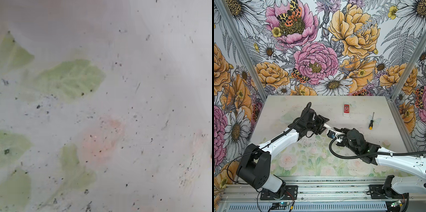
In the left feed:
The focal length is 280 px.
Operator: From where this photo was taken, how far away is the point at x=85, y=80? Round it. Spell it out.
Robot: Twenty-four centimetres.
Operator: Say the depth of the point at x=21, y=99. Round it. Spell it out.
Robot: Twenty-one centimetres.
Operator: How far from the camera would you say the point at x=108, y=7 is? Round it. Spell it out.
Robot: Twenty-three centimetres.
